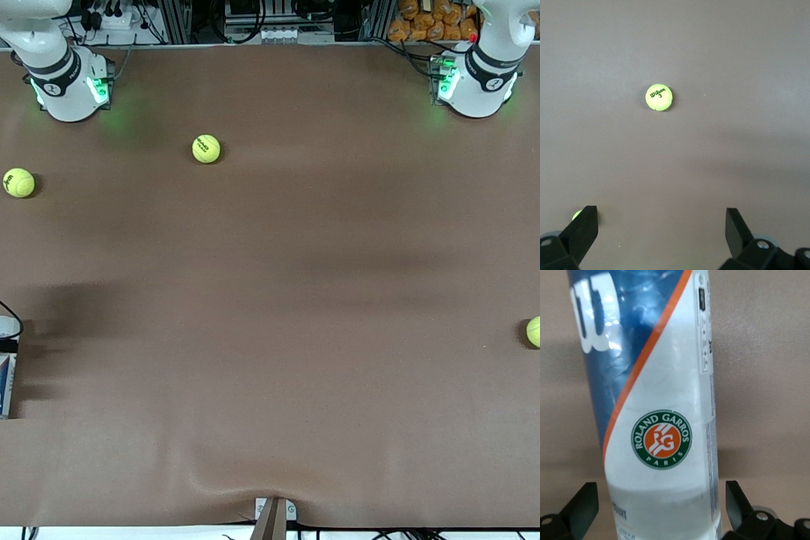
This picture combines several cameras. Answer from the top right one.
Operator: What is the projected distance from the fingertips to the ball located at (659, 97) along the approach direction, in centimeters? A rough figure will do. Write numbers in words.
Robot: Thirty-nine centimetres.
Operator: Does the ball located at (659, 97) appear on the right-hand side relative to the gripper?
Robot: No.
